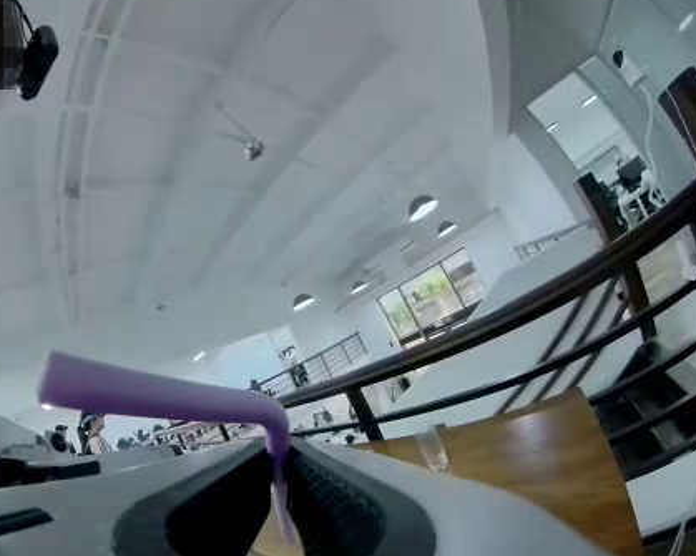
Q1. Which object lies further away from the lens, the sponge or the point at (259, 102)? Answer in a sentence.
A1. I don't see the sponge anywhere in the frame.

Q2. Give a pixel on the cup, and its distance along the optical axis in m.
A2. (436, 448), 0.60 m

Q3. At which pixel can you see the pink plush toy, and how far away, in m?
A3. I can't see the pink plush toy here.

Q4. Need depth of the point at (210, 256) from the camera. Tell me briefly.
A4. Roughly 4.45 m.

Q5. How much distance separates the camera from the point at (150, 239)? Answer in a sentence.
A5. It's 3.10 m away.

